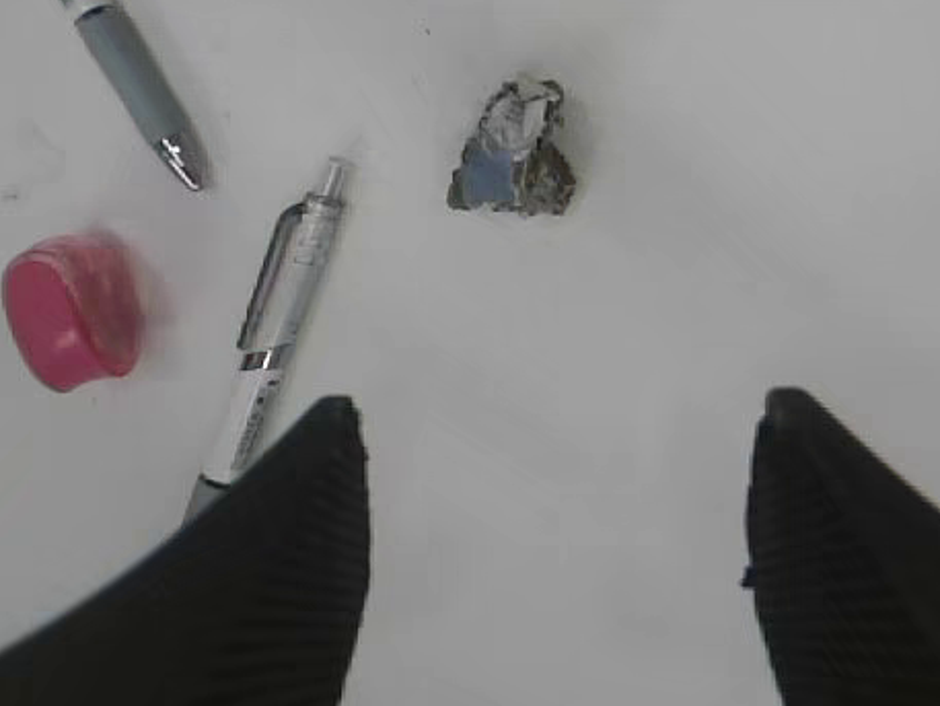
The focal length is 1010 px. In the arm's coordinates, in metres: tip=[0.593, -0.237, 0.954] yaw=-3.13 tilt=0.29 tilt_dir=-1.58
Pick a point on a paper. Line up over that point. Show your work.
Paper: pixel (513, 153)
Going straight down, the gripper lands at: (538, 218)
Error right in the picture ≈ -0.007 m
Error up in the picture ≈ 0.022 m
Picture right, in the arm's axes = (cos(yaw), sin(yaw)) = (cos(-3.13), sin(-3.13)) = (-1.000, -0.012)
Picture up, in the arm's axes = (-sin(yaw), cos(yaw)) = (0.012, -1.000)
Move = error right * picture right + error up * picture up = -0.007 * (-1.000, -0.012) + 0.022 * (0.012, -1.000) = (0.007, -0.022) m
Goal = tip + move = (0.593, -0.237) + (0.007, -0.022) = (0.600, -0.259) m
Distance to move = sqrt(0.007^2 + (-0.022)^2) = 0.023 m
Lined up to begin with (within 0.02 m)? 0.023 >= 0.02, so no
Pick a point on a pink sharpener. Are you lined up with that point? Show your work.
Pink sharpener: pixel (73, 313)
Going straight down, the gripper lands at: (538, 218)
Error right in the picture ≈ -0.118 m
Error up in the picture ≈ -0.019 m
Picture right, in the arm's axes = (cos(yaw), sin(yaw)) = (cos(-3.13), sin(-3.13)) = (-1.000, -0.012)
Picture up, in the arm's axes = (-sin(yaw), cos(yaw)) = (0.012, -1.000)
Move = error right * picture right + error up * picture up = -0.118 * (-1.000, -0.012) + (-0.019) * (0.012, -1.000) = (0.118, 0.020) m
Goal = tip + move = (0.593, -0.237) + (0.118, 0.020) = (0.711, -0.217) m
Distance to move = sqrt(0.118^2 + 0.020^2) = 0.120 m
Lined up (within 0.02 m)? 0.120 >= 0.02, so no
